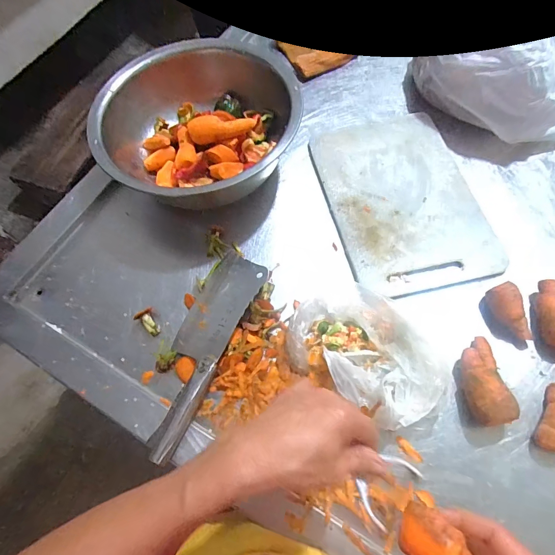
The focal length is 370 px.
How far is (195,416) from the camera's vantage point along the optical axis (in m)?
0.50

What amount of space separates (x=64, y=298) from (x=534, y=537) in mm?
718

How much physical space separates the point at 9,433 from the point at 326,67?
1415mm

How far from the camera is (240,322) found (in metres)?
0.54

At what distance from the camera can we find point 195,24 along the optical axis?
203.4cm

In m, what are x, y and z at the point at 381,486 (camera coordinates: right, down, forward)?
(0.130, 0.261, 0.458)

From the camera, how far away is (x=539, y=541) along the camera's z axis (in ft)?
1.44

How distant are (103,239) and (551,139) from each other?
0.80 meters

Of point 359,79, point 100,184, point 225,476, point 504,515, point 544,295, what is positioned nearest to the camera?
point 225,476

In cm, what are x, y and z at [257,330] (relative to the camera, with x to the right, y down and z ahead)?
(-2.9, 7.8, 53.4)

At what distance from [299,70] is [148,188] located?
41.7 cm

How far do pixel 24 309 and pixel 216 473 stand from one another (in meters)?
0.47

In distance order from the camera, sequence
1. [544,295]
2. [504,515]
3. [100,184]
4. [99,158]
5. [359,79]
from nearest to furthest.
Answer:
[504,515] < [544,295] < [99,158] < [100,184] < [359,79]

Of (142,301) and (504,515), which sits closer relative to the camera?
(504,515)

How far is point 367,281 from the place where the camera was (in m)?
0.57

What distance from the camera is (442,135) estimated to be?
685 millimetres

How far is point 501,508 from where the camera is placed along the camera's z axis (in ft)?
1.48

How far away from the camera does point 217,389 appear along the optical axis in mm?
513

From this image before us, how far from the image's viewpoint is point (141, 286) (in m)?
0.60

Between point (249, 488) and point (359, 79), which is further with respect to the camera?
point (359, 79)

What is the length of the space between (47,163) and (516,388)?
1.76m

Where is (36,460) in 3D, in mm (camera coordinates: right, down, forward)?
(-780, 592, 1186)
